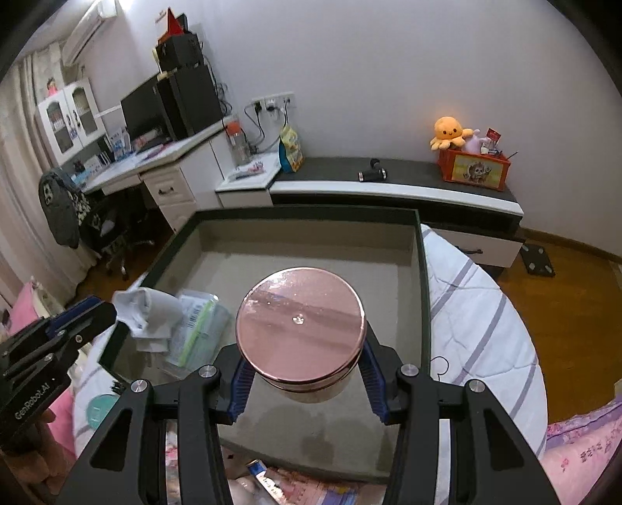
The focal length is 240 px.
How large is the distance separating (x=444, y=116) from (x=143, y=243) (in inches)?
86.43

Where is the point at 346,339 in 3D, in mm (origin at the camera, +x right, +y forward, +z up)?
(13, 76, -24)

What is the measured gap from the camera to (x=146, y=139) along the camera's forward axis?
131.9 cm

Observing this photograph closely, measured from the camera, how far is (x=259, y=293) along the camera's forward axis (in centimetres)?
9.0

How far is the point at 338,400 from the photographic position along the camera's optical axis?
16.6 centimetres

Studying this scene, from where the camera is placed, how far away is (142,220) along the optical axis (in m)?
1.497

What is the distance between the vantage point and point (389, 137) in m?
1.039

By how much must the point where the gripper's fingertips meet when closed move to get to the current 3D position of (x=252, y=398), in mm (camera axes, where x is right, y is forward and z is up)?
(-47, 47, -75)

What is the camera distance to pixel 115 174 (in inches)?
40.09

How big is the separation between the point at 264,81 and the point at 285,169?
0.520 metres

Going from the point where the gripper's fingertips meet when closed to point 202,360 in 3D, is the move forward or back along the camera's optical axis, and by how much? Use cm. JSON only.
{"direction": "forward", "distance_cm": 6.4}

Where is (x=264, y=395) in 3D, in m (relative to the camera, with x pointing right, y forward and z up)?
(-0.035, 0.177, -0.108)

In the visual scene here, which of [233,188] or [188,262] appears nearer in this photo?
[188,262]

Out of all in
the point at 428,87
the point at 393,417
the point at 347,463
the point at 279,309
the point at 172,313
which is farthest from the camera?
the point at 428,87

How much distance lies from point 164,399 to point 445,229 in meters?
1.074

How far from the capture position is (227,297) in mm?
256

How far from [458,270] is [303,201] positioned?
89.6 cm

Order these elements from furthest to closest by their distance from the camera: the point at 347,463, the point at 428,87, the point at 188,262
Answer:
the point at 428,87 → the point at 188,262 → the point at 347,463

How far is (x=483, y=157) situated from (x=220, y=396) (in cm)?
116.2

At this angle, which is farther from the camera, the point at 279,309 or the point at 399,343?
the point at 399,343

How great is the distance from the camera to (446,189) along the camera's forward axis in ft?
2.823

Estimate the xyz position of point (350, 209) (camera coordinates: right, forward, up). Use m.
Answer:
(0.046, 0.244, 0.059)

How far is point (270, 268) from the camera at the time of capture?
0.906 feet

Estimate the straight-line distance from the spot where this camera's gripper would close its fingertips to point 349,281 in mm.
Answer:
125

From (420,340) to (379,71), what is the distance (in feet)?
3.857

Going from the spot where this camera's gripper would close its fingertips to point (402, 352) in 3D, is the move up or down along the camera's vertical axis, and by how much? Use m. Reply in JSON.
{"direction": "down", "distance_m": 0.037}

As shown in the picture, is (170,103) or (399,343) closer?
(399,343)
